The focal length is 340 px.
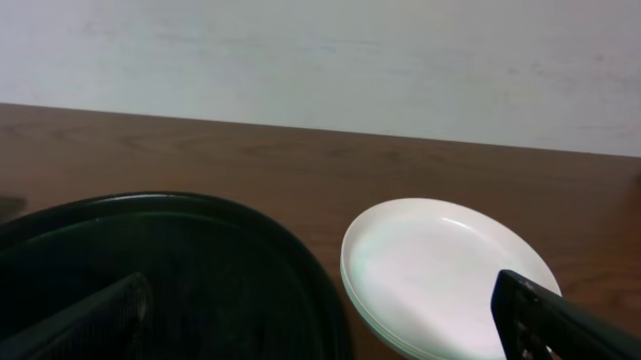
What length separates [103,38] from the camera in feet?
1.80

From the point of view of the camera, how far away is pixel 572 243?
39.2 cm

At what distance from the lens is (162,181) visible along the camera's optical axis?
17.20 inches

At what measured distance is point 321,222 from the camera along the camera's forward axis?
0.39 m

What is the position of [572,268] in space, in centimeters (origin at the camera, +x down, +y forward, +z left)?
(9.1, 35.6, -26.0)

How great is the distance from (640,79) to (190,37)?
0.70 metres

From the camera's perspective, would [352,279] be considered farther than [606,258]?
No

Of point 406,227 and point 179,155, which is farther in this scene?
point 179,155

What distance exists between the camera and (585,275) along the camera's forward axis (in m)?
0.35

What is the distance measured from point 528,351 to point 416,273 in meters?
0.25

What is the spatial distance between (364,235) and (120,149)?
1.261ft

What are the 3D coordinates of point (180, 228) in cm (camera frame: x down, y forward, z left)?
(5.1, 35.9, 14.7)

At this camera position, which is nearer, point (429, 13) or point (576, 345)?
point (576, 345)

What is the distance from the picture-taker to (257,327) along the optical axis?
269 mm

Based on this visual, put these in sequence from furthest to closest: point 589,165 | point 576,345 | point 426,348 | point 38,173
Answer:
point 589,165 > point 38,173 > point 426,348 > point 576,345

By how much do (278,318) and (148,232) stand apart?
0.558 feet

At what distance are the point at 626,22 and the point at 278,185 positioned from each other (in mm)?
546

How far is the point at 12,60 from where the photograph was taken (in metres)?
0.58

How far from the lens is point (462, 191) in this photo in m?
0.47

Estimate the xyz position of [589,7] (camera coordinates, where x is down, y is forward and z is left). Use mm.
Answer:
(-244, 484, -381)

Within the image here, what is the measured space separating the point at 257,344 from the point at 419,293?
0.480 ft

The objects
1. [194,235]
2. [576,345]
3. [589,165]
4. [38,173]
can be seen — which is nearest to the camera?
[576,345]

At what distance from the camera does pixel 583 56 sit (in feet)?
1.70
